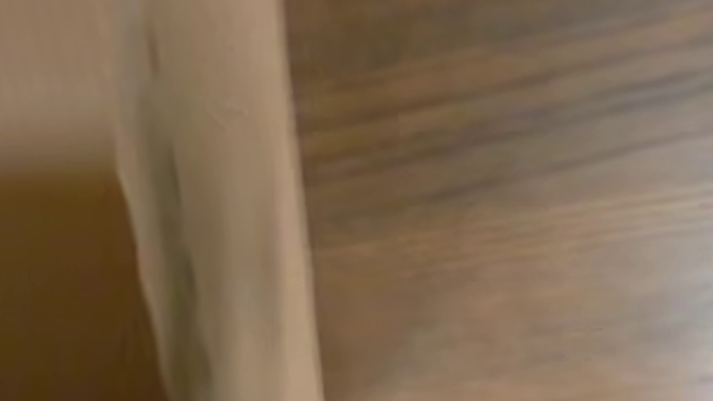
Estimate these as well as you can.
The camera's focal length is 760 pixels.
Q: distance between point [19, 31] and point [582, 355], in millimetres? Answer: 151 millimetres or so.
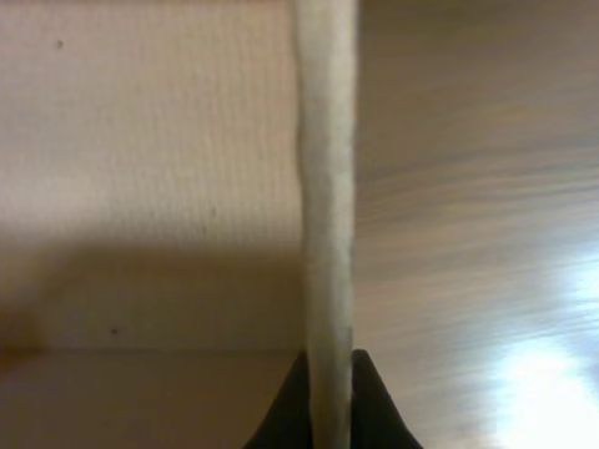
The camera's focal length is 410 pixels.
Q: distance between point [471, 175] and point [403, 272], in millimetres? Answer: 104 millimetres or so.
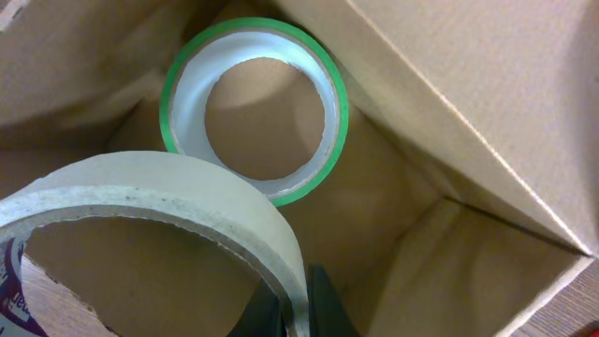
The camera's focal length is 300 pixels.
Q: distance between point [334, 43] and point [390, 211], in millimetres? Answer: 116 millimetres or so.
